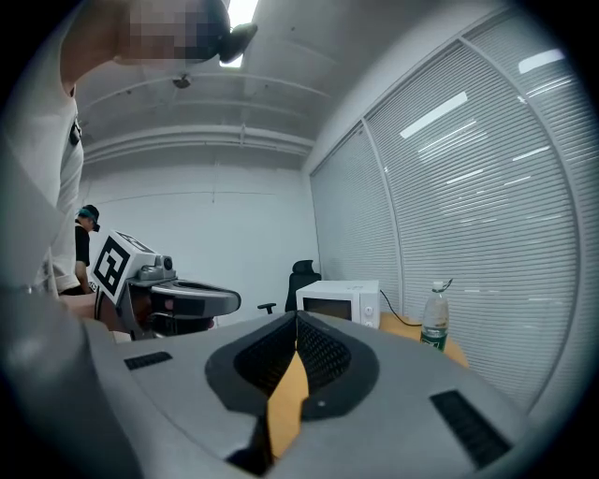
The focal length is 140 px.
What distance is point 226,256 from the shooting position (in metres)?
1.62

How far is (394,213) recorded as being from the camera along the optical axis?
885 mm

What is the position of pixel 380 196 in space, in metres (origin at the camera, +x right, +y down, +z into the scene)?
(0.642, -0.347, 0.992)

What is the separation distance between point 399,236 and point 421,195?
1.011 ft

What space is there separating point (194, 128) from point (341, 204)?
6.264 feet

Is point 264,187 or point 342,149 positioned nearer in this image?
point 342,149

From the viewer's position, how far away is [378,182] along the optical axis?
99.3 centimetres

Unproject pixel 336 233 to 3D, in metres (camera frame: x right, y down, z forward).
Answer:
(0.415, -0.083, 1.518)

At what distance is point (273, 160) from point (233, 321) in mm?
2381

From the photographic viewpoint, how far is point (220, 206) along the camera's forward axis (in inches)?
66.20

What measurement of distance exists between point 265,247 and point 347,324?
178.7 cm

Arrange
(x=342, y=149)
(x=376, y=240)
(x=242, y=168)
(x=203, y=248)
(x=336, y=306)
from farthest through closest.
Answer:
(x=242, y=168) > (x=203, y=248) > (x=342, y=149) > (x=376, y=240) > (x=336, y=306)

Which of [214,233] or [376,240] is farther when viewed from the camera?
[214,233]

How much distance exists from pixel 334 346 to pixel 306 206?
2060 millimetres

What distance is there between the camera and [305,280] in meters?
1.62

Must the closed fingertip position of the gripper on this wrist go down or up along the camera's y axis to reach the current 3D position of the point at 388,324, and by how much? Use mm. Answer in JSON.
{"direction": "down", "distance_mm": 433}

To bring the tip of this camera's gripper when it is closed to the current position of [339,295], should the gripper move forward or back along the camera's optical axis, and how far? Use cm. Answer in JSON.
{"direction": "forward", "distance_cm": 53.8}

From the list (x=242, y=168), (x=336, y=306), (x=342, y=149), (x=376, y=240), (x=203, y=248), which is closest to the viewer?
(x=336, y=306)

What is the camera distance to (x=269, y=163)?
202.7 cm

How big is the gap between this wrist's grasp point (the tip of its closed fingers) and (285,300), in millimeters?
1844

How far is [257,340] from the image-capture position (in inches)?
2.38

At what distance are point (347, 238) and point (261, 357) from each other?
1.40 m

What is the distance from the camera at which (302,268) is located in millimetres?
1699

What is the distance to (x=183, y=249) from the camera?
4.747 feet

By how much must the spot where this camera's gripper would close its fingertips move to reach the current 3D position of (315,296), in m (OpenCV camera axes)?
(0.097, 0.237, 0.604)

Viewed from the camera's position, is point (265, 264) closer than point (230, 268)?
No

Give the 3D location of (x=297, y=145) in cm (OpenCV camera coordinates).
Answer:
(-2.3, -137.5, 180.3)
